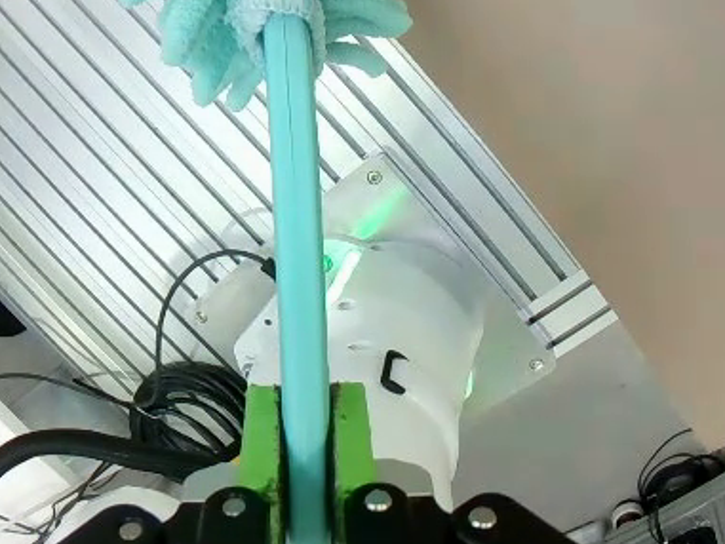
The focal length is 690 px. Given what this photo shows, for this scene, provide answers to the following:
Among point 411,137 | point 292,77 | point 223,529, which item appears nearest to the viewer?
point 223,529

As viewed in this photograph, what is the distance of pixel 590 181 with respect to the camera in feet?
1.248

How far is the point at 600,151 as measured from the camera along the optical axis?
371mm

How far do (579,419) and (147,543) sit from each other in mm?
1404

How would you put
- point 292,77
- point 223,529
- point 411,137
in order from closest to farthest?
point 223,529, point 292,77, point 411,137

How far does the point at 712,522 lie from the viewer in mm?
1302

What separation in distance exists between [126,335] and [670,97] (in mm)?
509

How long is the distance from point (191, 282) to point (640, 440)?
115.3cm

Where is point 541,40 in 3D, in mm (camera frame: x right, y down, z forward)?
(98, -120, 349)

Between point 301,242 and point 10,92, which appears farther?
point 10,92

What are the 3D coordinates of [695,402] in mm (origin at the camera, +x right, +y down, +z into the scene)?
(230, 90, 436)

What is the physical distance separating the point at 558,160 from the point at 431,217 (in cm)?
16.9

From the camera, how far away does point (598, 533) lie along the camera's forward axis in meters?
1.530

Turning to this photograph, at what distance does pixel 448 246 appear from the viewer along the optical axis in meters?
0.541

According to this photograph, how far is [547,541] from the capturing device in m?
0.099

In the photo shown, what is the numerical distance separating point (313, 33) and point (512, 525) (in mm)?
100

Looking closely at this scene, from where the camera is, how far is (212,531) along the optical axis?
9.7 cm

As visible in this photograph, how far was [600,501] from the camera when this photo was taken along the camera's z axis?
4.883ft

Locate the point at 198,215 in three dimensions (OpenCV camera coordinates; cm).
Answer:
(-13.0, -4.5, 54.2)

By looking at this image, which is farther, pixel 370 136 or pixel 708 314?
pixel 370 136

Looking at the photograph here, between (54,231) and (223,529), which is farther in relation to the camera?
(54,231)

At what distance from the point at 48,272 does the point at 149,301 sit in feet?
0.348

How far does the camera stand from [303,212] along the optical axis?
131 mm
